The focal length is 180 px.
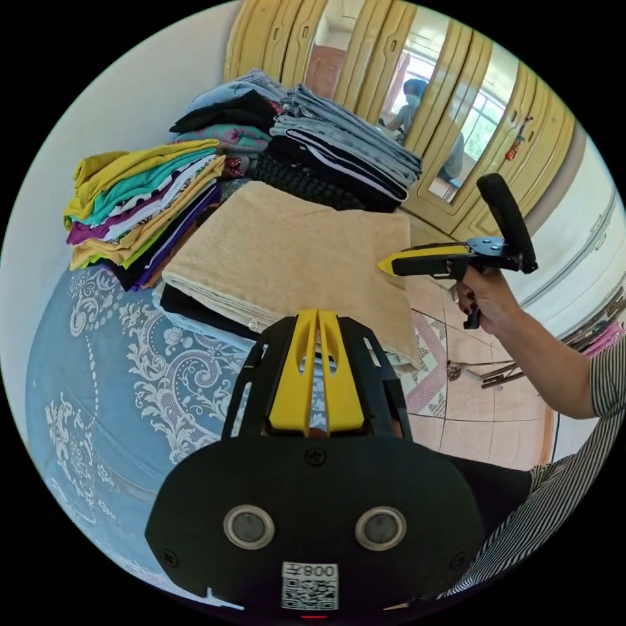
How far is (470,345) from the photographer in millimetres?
1185

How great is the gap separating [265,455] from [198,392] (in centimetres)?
26.4

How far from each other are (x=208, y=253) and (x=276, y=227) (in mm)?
115

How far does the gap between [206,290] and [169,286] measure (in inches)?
3.11

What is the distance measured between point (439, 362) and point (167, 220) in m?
1.441

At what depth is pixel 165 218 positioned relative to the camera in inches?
9.85

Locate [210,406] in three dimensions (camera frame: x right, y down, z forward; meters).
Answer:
(-0.162, 0.132, 0.232)

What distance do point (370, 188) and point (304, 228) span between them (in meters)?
0.263

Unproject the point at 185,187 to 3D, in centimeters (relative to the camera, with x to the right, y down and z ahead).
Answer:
(-27.7, -27.8, 26.4)

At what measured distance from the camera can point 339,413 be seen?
0.065 metres

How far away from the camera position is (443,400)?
0.923m

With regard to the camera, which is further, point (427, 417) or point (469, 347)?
point (469, 347)

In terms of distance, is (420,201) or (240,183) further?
(420,201)

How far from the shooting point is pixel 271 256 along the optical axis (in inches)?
8.95

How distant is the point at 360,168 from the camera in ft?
1.181

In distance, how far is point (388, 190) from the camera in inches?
14.70

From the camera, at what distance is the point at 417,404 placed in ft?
2.885

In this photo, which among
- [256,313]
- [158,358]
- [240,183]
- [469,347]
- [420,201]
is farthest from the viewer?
[469,347]

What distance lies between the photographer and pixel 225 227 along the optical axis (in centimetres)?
21.9

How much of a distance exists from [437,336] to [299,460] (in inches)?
54.22

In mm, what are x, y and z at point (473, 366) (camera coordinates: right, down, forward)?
(1094, 324, 974)

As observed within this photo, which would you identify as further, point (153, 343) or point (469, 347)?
point (469, 347)

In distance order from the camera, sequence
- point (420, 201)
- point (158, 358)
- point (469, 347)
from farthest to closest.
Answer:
point (469, 347) > point (420, 201) > point (158, 358)
